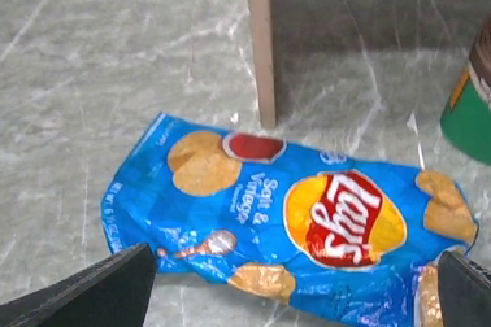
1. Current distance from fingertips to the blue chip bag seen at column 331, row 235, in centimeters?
22.7 centimeters.
